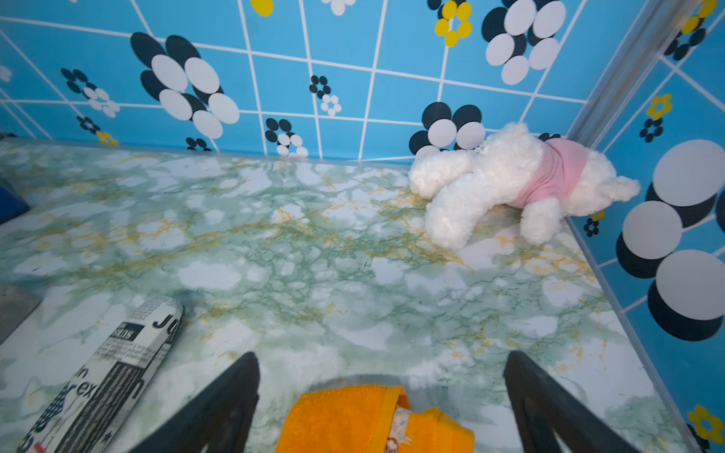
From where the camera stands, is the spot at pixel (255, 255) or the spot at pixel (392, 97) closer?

I'd say the spot at pixel (255, 255).

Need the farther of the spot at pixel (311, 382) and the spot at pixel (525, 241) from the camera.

I think the spot at pixel (525, 241).

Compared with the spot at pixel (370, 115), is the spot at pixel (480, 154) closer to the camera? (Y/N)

Y

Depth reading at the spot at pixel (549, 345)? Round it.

The camera is 31 cm from the spot at pixel (549, 345).

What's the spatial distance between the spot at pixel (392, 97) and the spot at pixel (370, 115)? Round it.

Roughly 5 cm.

